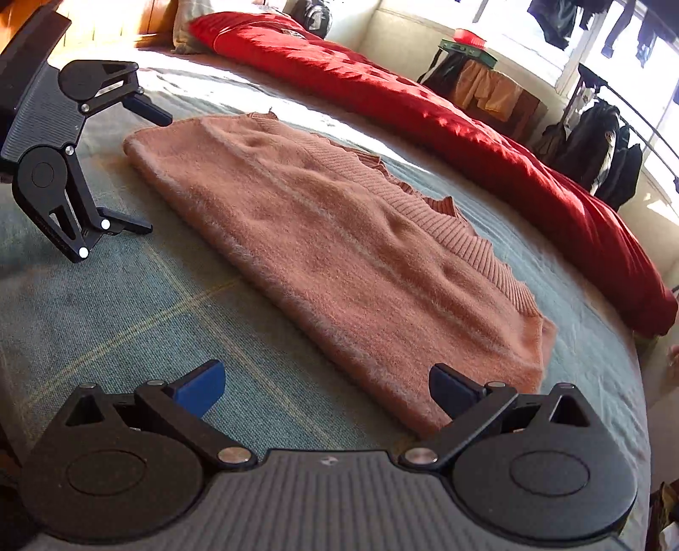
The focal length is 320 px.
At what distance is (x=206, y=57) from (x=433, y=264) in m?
1.102

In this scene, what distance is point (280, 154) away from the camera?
1.081 feet

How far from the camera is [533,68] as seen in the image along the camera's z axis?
58.03 inches

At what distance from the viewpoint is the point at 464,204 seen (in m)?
0.493

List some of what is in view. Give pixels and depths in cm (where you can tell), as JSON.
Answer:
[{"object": "pillow", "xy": [186, 25]}, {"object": "long red duvet", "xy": [456, 129], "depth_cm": 59.5}, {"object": "sweater", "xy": [339, 237], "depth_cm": 26.7}, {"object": "rack", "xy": [591, 77]}]

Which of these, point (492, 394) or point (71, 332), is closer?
point (492, 394)

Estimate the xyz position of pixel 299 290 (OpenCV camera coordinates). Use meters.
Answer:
(-0.020, -0.002, 0.224)

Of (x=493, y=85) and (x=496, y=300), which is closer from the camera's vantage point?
(x=496, y=300)

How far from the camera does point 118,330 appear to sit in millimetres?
165

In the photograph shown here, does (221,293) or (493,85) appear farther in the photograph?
(493,85)

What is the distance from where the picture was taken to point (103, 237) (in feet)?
0.666

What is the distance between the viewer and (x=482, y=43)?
120.4cm

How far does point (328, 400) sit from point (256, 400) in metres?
0.044

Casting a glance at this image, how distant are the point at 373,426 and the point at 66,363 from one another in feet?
0.635

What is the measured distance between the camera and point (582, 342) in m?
0.354

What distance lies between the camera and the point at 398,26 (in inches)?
71.09

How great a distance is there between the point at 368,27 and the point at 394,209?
8.865 ft

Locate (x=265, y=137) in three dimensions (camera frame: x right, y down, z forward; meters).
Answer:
(-0.075, -0.186, 0.341)
